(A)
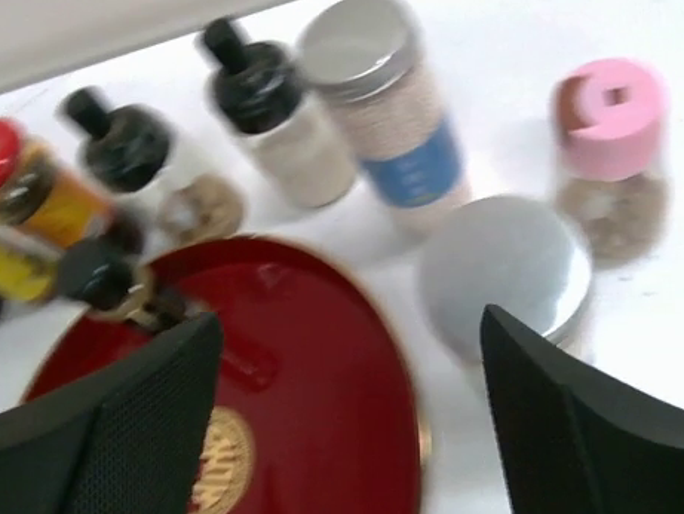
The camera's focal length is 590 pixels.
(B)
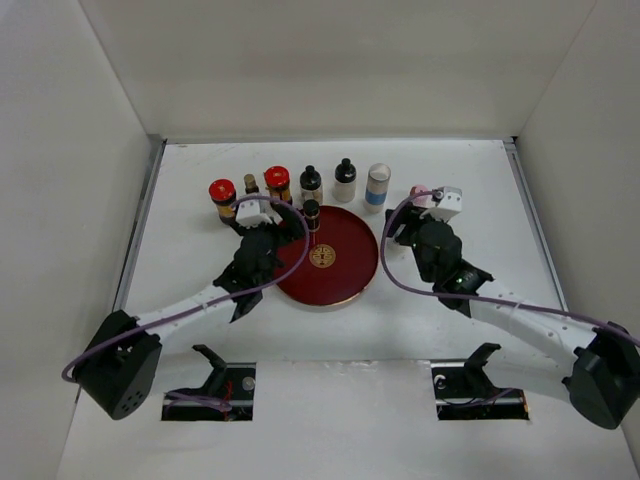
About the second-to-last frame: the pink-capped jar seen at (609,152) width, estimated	45 mm
